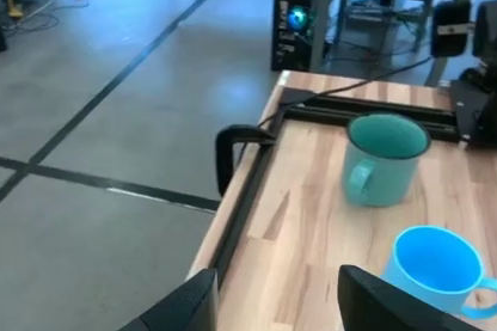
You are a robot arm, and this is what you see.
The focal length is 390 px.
tcp to the handle at (490, 283) along the approach axis, how far
a) 47.4 cm
b) 23.7 cm
b
In this picture, the handle at (490, 283) is left of the gripper or right?
a) right
b) left
a
Is the blue mug at (434, 268) positioned less than 60 cm from the arm's fingertips?
a) Yes
b) No
a
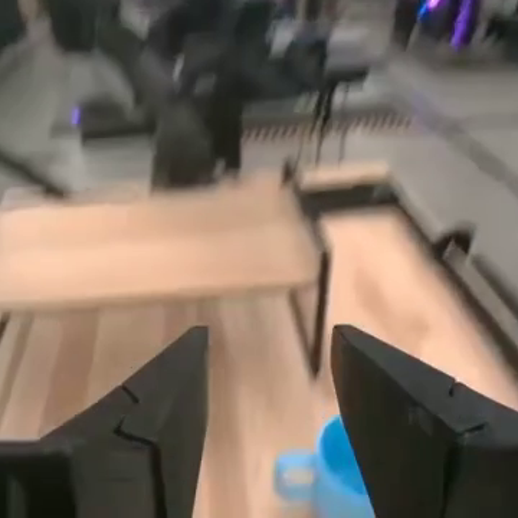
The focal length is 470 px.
tcp to the blue mug at (318, 476) along the approach axis, how far
a) 19.1 cm
b) 12.3 cm
a
In this picture, the blue mug at (318, 476) is left of the gripper or right?
a) left
b) right
b
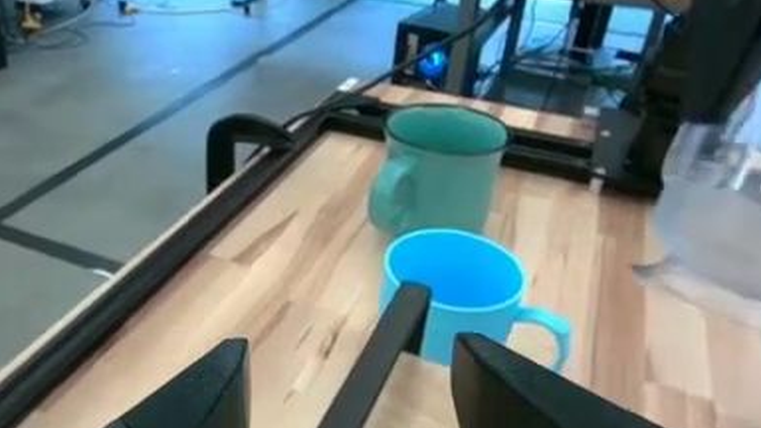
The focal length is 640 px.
tcp to the handle at (532, 316) along the approach axis, how far
a) 42.4 cm
b) 24.9 cm
b
In this picture, the blue mug at (444, 258) is left of the gripper or right?
a) left
b) right
b
